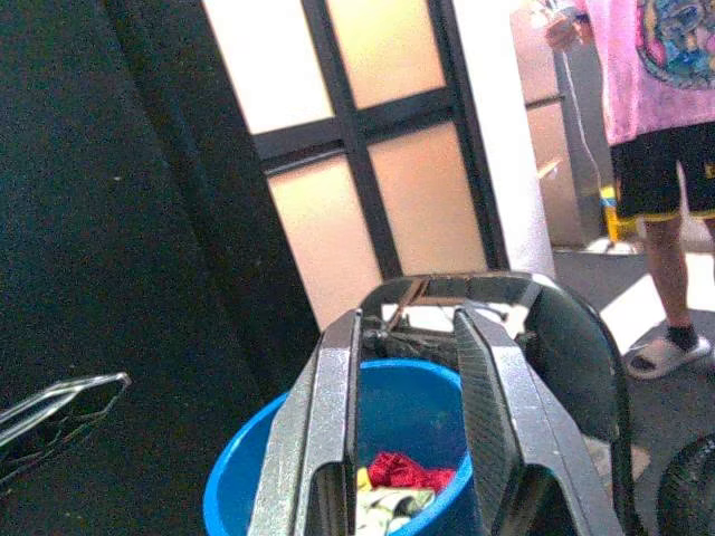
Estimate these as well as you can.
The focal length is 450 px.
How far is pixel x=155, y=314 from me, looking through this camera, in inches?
Roughly 23.6 inches.

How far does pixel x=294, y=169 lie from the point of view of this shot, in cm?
98.0 centimeters or so.

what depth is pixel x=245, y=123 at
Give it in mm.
I'd say 657 millimeters.

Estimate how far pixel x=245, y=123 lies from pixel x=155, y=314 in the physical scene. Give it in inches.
11.8 inches

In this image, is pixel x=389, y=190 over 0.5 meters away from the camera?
yes

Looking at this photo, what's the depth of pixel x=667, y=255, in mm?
Around 1208 millimeters.

